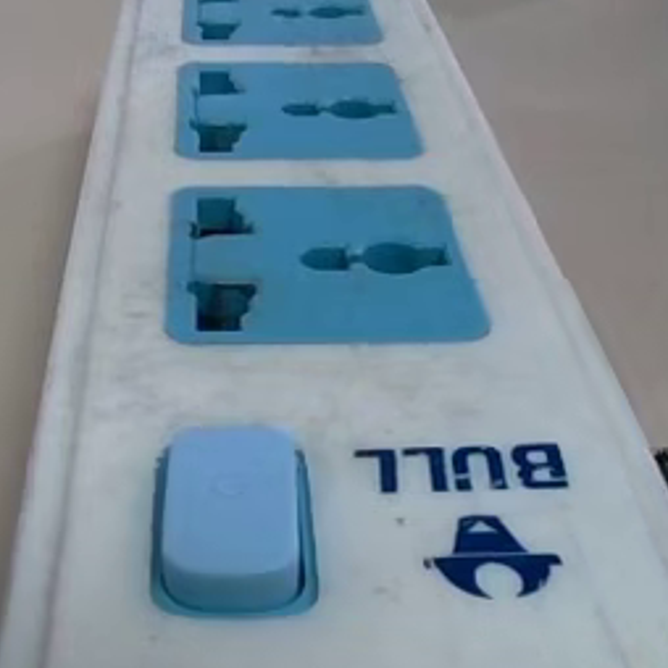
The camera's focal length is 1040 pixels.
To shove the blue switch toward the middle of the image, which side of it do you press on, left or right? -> Left
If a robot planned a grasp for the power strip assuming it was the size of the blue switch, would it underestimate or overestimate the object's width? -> Underestimate
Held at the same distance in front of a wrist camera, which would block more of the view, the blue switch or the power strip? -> The power strip
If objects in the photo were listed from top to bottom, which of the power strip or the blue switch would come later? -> The power strip
